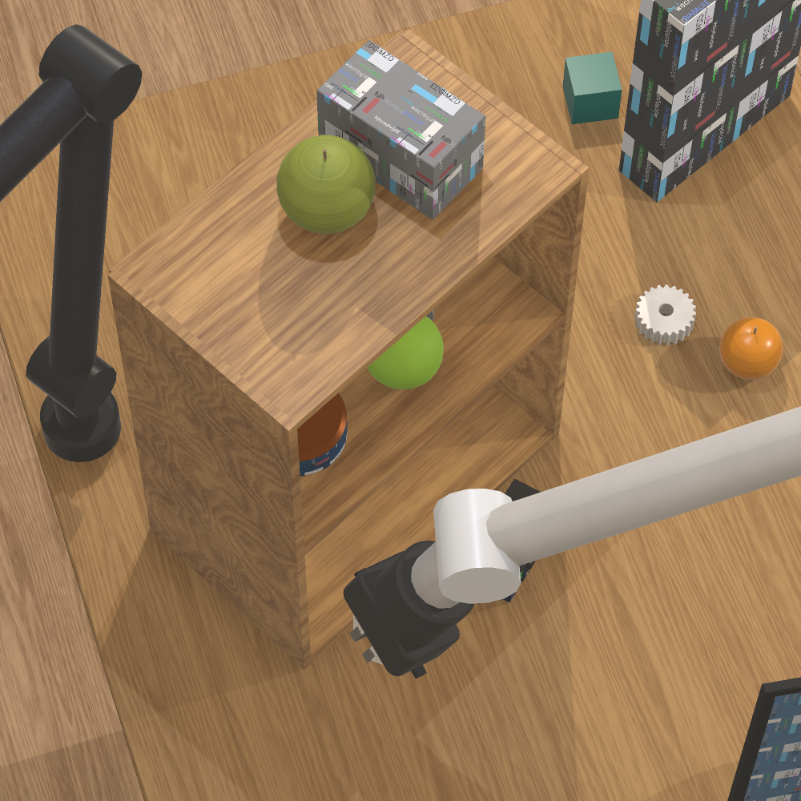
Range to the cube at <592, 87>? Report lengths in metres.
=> Its depth is about 2.66 metres.
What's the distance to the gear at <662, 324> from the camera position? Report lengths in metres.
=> That's 2.55 metres.
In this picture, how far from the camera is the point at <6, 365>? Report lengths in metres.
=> I'd say 3.45 metres.
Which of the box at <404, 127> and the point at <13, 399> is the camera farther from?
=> The point at <13, 399> is further away.
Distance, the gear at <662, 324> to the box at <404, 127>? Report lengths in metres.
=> Around 0.56 metres.
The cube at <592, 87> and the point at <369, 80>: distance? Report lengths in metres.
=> Around 0.61 metres, point to point.
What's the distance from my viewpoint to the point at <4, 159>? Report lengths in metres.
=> 2.10 metres from the camera.
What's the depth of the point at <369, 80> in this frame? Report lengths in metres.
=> 2.09 metres.
